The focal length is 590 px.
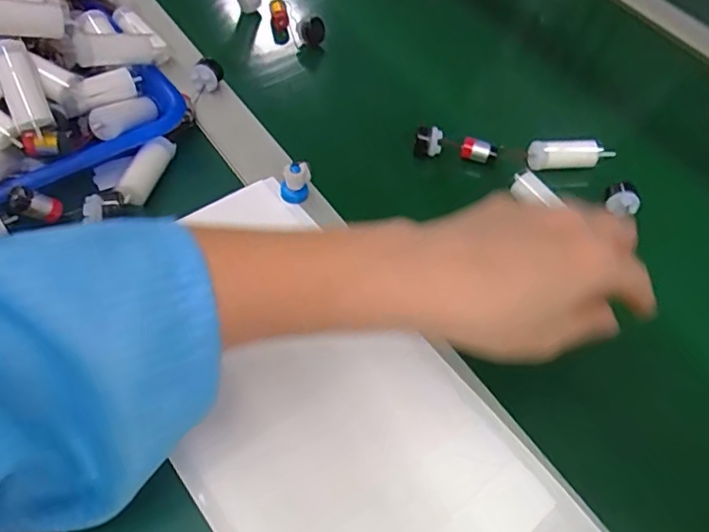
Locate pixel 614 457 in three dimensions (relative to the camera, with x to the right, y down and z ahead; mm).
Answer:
(225, 165, 509)

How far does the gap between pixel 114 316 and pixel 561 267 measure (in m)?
0.181

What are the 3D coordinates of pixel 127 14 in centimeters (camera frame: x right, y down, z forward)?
(-17.7, -19.6, 46.0)

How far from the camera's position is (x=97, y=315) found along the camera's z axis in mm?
219

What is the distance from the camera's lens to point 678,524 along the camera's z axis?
0.472 m

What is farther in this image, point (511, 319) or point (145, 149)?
point (145, 149)

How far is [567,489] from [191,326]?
0.211 meters

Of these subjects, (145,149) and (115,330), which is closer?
(115,330)

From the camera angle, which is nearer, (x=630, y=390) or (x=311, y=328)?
(x=311, y=328)

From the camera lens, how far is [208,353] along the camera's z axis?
243 millimetres

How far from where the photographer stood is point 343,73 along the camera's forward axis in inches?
31.52

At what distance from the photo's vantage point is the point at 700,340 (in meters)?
0.505

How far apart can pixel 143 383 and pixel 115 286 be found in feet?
0.133

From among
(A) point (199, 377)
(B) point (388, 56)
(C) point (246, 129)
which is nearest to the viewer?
(A) point (199, 377)

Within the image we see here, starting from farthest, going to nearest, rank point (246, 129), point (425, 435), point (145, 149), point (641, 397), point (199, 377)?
point (641, 397) → point (246, 129) → point (145, 149) → point (425, 435) → point (199, 377)

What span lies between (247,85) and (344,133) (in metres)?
0.155

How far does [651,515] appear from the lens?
1.581ft

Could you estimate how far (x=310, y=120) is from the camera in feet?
2.760

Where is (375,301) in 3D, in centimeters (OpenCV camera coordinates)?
(0.9, 1.5, 25.0)

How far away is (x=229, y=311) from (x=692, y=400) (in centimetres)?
43.0

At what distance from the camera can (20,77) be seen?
1.152 feet

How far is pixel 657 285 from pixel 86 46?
49.4 cm

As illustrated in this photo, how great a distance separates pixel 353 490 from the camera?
29.0 centimetres
